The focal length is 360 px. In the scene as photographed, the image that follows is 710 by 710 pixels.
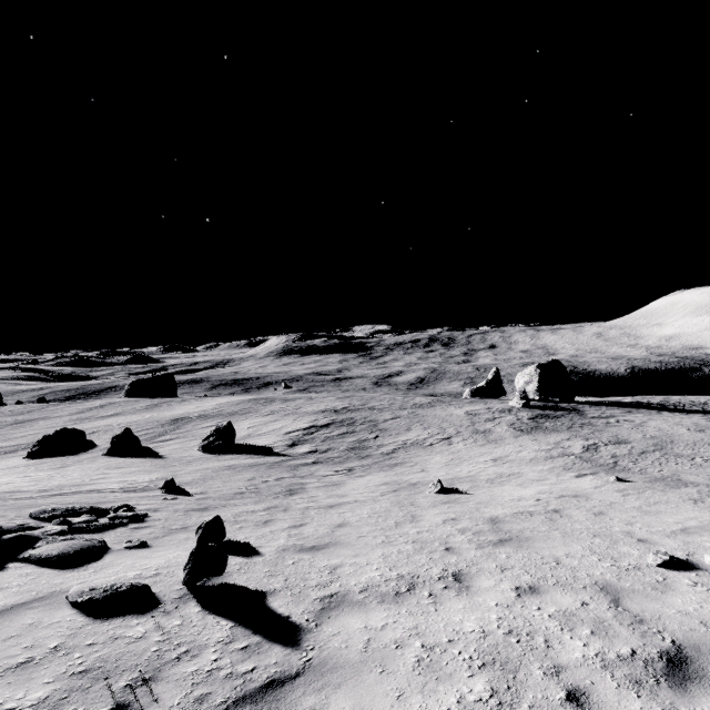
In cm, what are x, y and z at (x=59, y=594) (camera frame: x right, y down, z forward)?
(-434, 351, 521)

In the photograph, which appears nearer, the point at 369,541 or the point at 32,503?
the point at 369,541

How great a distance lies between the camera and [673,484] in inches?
494

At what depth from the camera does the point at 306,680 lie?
358 cm

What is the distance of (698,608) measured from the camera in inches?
186

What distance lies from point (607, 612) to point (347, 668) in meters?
3.54

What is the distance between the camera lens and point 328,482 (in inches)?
653

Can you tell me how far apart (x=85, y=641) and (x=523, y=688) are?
187 inches

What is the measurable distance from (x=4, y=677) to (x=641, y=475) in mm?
18821

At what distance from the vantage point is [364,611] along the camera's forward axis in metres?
4.93

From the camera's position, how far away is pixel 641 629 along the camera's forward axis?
14.1 ft

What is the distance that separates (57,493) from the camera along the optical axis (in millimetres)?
14367

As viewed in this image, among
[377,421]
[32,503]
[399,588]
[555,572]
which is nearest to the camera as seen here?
[399,588]

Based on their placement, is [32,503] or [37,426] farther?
[37,426]

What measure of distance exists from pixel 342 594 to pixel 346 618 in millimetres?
740

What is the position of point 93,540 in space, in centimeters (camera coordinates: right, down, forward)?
(-562, 400, 764)

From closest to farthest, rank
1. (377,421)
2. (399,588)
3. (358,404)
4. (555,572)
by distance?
(399,588), (555,572), (377,421), (358,404)

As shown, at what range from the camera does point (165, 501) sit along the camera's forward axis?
12.7m

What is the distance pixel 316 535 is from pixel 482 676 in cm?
560

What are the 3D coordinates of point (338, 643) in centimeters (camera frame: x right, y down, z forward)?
(-19, 341, 419)

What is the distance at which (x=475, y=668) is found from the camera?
3.68 metres

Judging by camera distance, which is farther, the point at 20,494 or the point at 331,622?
the point at 20,494

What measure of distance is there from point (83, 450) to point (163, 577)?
36599 mm
